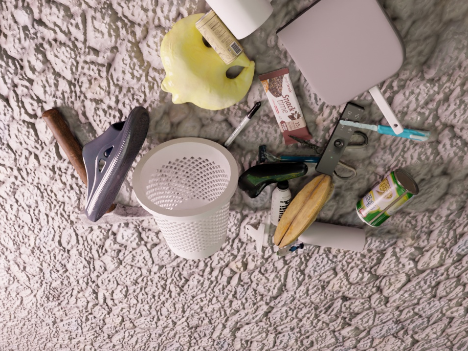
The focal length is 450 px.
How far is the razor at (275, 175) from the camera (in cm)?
90.8
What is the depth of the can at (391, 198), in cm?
92.3
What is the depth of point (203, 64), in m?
0.734
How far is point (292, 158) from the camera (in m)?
0.893
